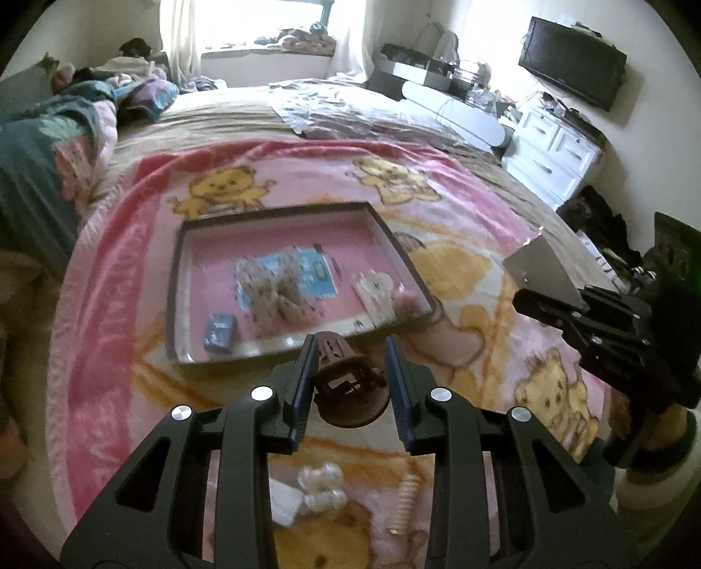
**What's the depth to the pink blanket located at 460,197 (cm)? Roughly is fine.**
In camera coordinates, the pink blanket located at 460,197 has a depth of 60 cm.

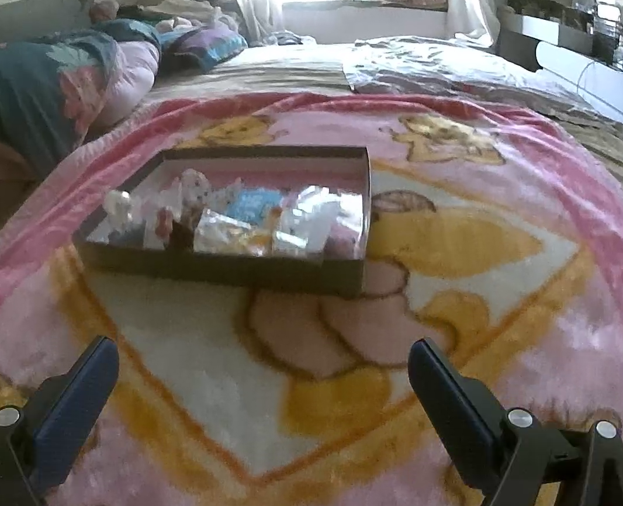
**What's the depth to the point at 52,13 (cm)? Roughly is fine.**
In camera coordinates, the point at 52,13 has a depth of 121 cm.

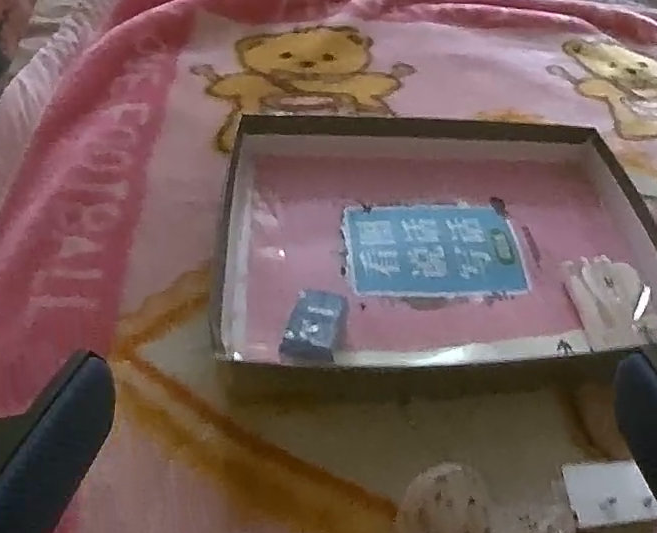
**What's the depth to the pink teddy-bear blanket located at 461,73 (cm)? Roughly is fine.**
In camera coordinates, the pink teddy-bear blanket located at 461,73 has a depth of 60 cm.

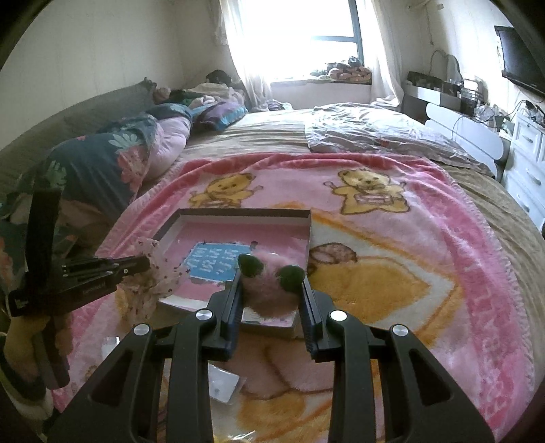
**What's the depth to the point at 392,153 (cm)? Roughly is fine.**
In camera coordinates, the point at 392,153 has a depth of 60 cm.

